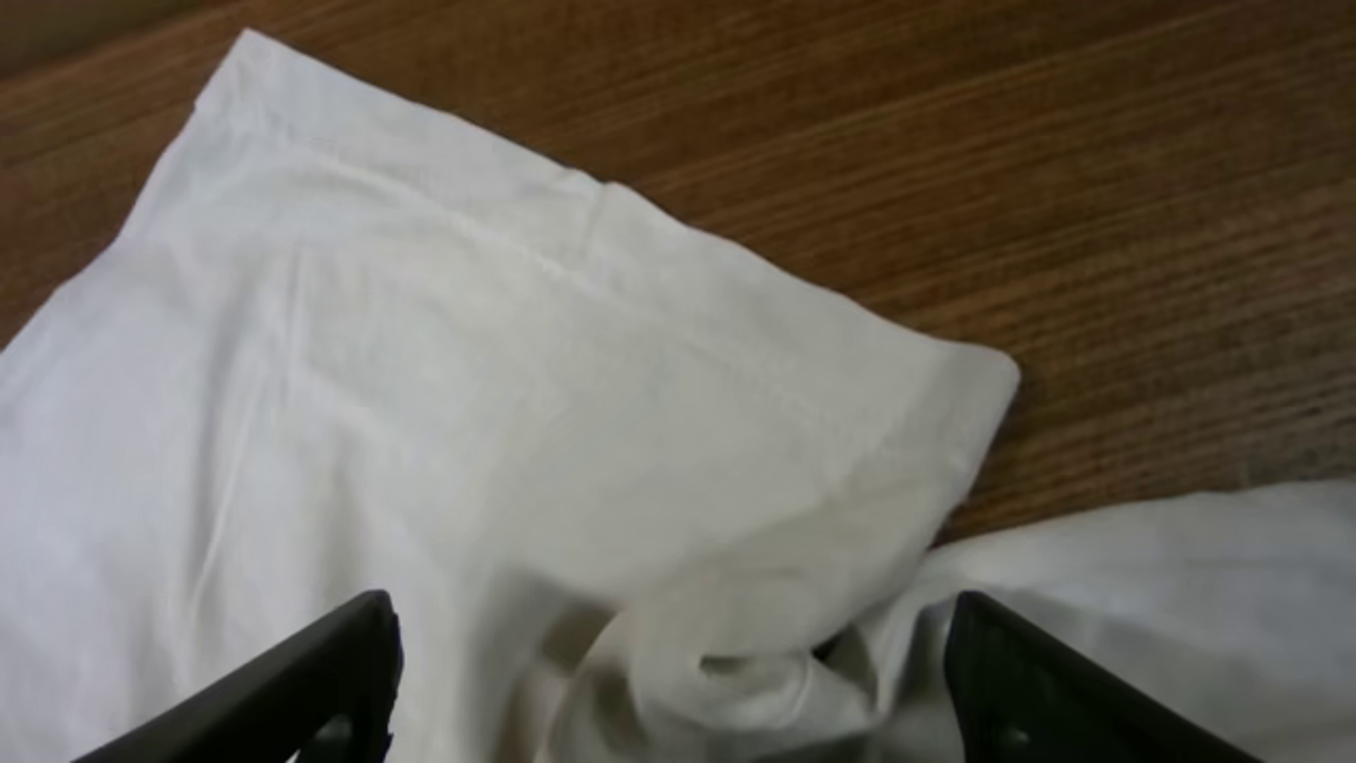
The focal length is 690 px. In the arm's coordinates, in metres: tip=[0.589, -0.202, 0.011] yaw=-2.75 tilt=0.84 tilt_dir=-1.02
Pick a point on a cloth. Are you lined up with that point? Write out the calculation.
Cloth: at (407, 374)
Going straight down, the gripper lands at: (682, 628)
Gap right in the picture ≈ -0.055 m
Gap up in the picture ≈ 0.047 m
Picture right, in the arm's axes = (cos(yaw), sin(yaw)) = (cos(-2.75), sin(-2.75)) = (-0.924, -0.382)
Picture up, in the arm's axes = (-sin(yaw), cos(yaw)) = (0.382, -0.924)
Move = gap right × picture right + gap up × picture up = -0.055 × (-0.924, -0.382) + 0.047 × (0.382, -0.924) = (0.069, -0.022) m
Target = tip + move = (0.589, -0.202) + (0.069, -0.022) = (0.658, -0.224) m
Length of the move = √(0.069² + (-0.022)²) = 0.072 m
Lined up (within 0.02 m)? 0.072 ≥ 0.02, so no
